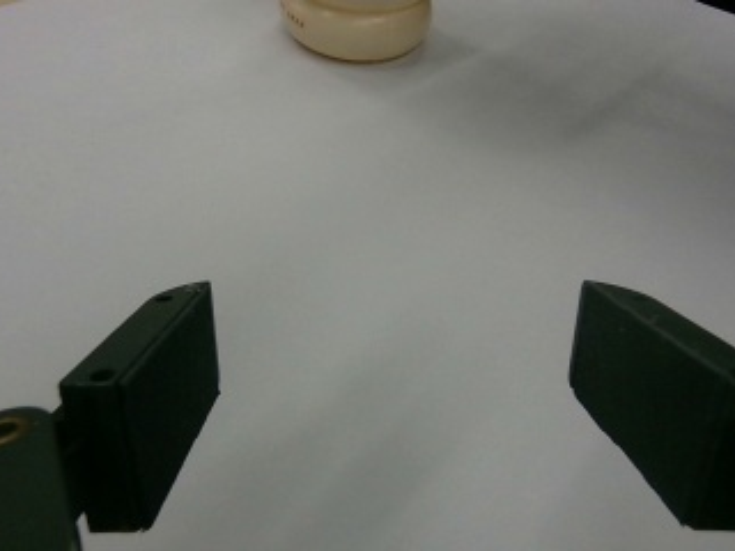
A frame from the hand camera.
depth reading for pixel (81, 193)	0.226 m
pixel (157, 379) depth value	0.074 m
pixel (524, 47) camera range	0.376 m
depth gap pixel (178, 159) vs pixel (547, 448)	0.068 m
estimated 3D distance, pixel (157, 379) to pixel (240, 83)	0.263 m
